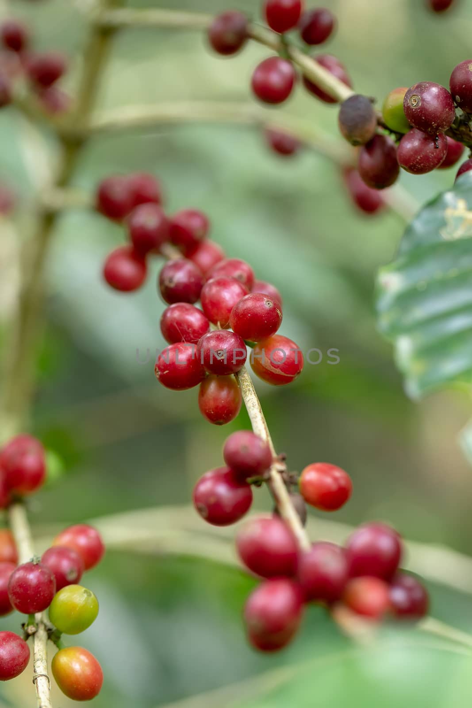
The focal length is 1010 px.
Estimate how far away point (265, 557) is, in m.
0.216
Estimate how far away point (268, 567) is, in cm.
21.7
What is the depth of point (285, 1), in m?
0.326
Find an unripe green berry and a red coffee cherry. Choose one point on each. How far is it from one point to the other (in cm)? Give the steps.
Unripe green berry: pixel (396, 110), depth ≈ 28.8 cm
Red coffee cherry: pixel (273, 614), depth ≈ 20.8 cm
Offset in the image plane ≈ 12.8 cm
Depth offset = 28.8 − 20.8 = 8.0 cm
Straight-line distance = √(offset in the image plane² + depth offset²) = √(12.8² + 8.0²) = 15.1 cm
